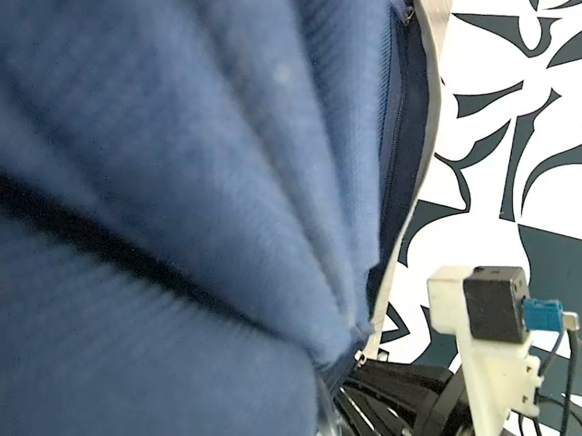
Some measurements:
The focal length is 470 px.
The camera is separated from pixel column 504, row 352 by 253mm.
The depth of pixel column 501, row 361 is 255mm.
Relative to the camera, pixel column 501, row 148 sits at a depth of 821mm.
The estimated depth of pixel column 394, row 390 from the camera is 301mm.
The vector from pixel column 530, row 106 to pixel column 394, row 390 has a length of 665mm.
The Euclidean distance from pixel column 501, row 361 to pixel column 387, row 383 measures 75mm.
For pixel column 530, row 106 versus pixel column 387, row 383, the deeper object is pixel column 530, row 106.
